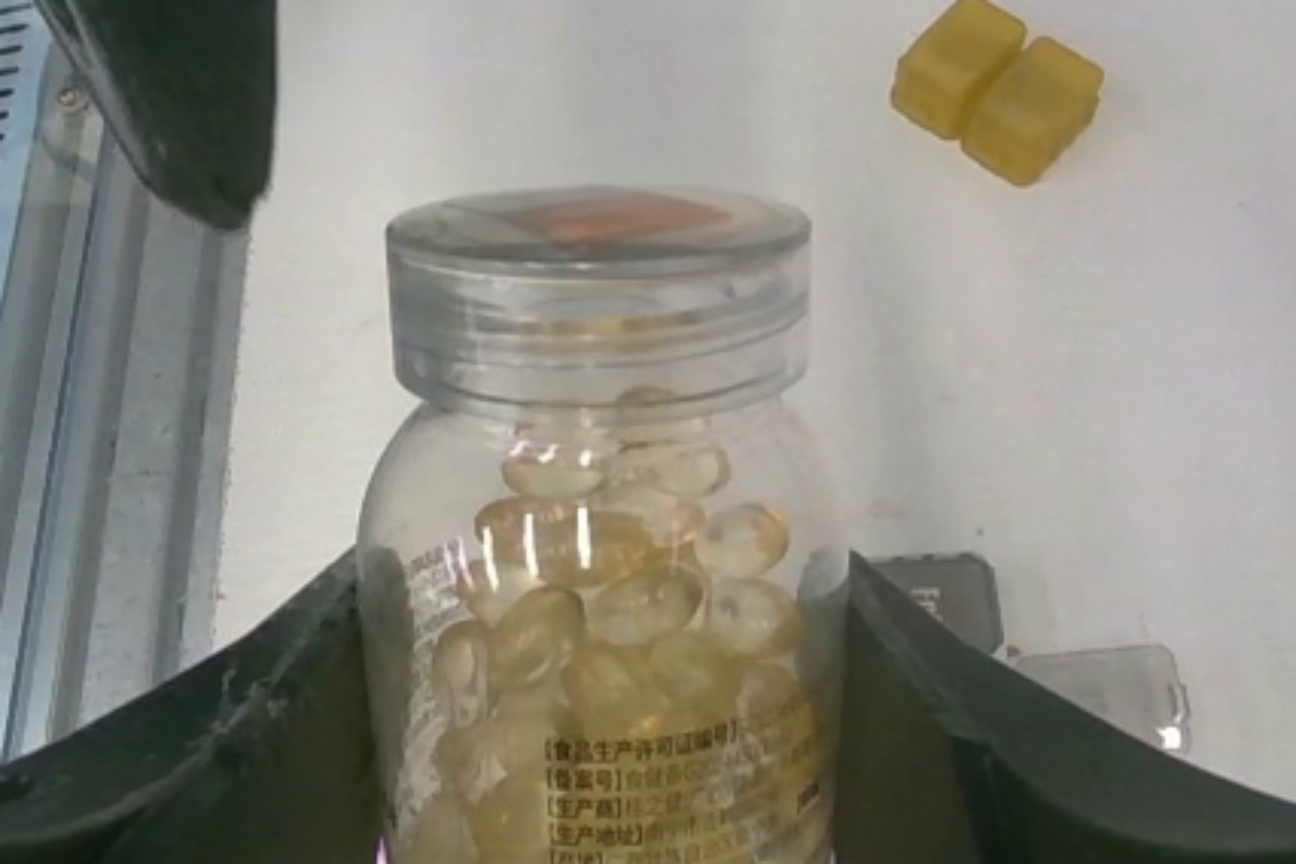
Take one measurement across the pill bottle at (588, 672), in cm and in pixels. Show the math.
True size ≈ 4.7 cm
Edges: (369, 672), (841, 672)
Size in the image = 841 - 369 = 472 px
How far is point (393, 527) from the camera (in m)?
0.110
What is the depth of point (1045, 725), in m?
0.090
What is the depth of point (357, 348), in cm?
38.8
